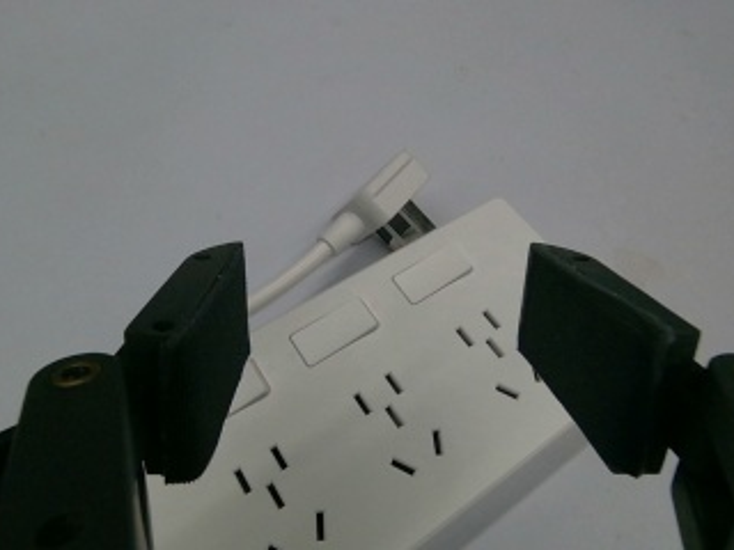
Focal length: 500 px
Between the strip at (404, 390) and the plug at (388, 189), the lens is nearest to the strip.
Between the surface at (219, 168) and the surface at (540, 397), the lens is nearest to the surface at (540, 397).
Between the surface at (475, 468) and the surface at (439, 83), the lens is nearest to the surface at (475, 468).
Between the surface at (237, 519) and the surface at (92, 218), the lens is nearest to the surface at (237, 519).
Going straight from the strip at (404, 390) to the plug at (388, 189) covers 79 millimeters.
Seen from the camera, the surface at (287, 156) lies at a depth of 245 millimeters.
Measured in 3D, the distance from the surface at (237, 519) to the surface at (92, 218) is 151 millimeters.
